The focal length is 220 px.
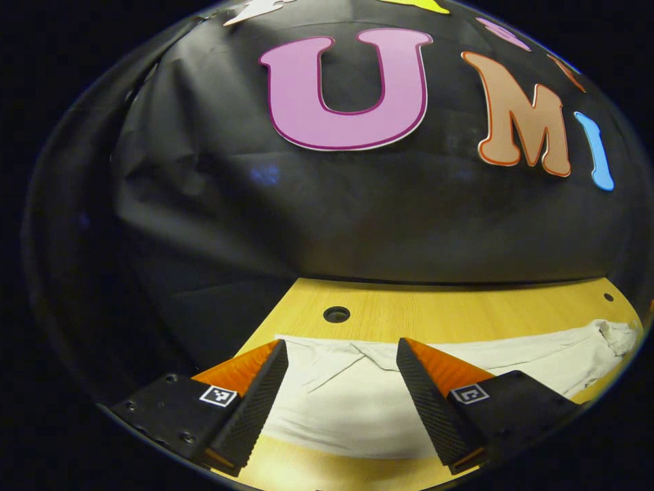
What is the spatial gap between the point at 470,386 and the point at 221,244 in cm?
57.3

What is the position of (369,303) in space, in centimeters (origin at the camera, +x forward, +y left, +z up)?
(42.8, -8.7, -13.7)

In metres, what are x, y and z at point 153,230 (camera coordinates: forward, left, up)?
(0.468, 0.489, 0.049)

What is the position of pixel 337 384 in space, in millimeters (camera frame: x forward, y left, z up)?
(239, -11, -214)

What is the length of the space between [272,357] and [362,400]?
186mm

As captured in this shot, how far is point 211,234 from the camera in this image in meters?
0.51

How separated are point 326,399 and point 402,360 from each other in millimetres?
166

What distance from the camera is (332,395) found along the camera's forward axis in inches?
8.68

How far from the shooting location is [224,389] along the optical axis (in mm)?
70

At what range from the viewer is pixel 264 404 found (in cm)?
8.4

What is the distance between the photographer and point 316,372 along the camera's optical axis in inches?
10.49

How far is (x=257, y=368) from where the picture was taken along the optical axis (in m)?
0.10

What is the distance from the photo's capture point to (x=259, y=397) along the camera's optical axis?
0.264 feet

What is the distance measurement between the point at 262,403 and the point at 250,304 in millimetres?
528

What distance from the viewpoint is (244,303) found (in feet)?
1.88

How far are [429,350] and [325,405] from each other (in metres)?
0.19

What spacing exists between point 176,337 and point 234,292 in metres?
0.35

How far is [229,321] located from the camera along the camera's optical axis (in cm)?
59.3
